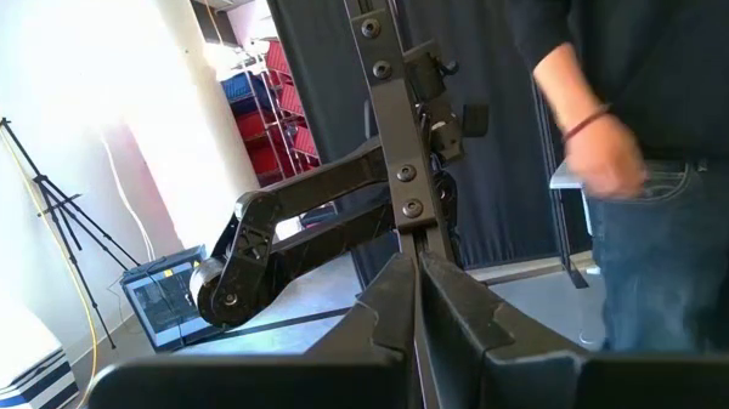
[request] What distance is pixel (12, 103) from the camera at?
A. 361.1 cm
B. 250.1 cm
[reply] B
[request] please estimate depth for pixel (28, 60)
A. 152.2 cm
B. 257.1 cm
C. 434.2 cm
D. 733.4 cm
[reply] B
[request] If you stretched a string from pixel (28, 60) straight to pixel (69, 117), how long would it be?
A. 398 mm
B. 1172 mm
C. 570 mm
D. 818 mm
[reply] A
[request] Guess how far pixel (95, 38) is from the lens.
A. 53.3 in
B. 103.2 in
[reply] B
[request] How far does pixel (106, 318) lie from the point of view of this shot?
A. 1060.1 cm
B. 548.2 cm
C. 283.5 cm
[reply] C
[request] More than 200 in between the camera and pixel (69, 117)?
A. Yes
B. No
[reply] B
